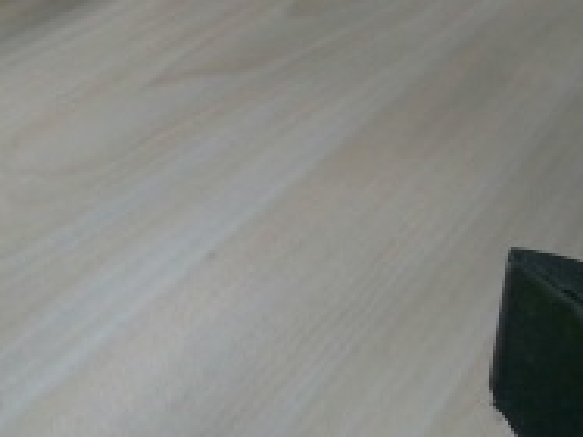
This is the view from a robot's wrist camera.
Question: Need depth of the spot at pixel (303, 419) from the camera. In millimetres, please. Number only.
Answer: 181

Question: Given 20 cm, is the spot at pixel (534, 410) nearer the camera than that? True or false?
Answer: True

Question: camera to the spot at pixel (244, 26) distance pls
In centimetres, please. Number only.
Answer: 30.2

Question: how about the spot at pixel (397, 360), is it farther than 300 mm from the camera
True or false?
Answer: False

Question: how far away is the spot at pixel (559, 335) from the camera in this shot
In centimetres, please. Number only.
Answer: 8.3

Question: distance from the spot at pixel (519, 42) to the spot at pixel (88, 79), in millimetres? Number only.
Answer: 211

